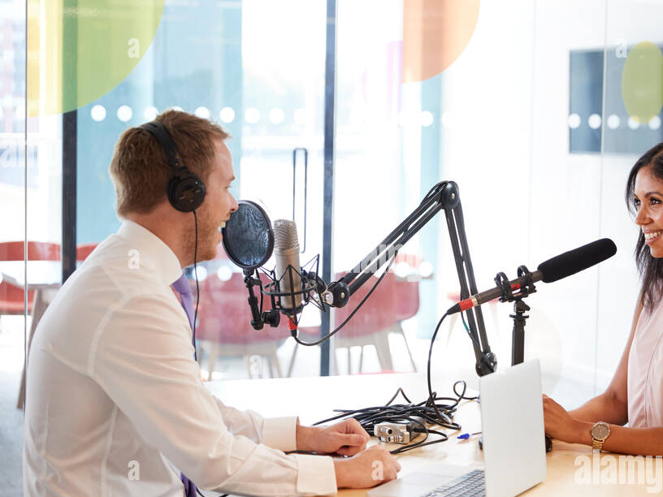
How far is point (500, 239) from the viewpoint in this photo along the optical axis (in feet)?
13.0

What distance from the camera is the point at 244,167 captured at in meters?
3.75

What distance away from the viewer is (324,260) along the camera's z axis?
3858 millimetres

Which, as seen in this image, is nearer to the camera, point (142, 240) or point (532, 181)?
point (142, 240)

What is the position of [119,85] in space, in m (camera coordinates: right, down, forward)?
(-0.77, -0.59, 3.60)

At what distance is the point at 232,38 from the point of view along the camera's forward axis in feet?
12.1

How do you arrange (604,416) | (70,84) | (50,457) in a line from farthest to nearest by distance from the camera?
1. (70,84)
2. (604,416)
3. (50,457)

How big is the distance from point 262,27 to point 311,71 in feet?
0.82

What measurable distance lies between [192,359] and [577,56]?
2836 millimetres

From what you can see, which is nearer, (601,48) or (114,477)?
(114,477)

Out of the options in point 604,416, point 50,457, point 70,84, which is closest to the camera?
point 50,457

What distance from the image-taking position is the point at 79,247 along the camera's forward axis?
362 cm

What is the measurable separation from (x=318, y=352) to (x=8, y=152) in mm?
1391

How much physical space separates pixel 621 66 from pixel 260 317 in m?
2.63

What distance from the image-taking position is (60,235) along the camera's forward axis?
3.61 m

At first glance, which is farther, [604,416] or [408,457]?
[604,416]

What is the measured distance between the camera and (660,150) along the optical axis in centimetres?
215

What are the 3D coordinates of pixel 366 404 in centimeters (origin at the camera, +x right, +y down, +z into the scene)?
(8, 37, 232)

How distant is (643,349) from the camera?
7.16 ft

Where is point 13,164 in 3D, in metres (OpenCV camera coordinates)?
(-1.14, -0.30, 3.58)

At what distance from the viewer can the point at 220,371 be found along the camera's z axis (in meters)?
3.77

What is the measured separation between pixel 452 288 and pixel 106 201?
1404 mm

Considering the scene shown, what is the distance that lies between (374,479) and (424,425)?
397mm
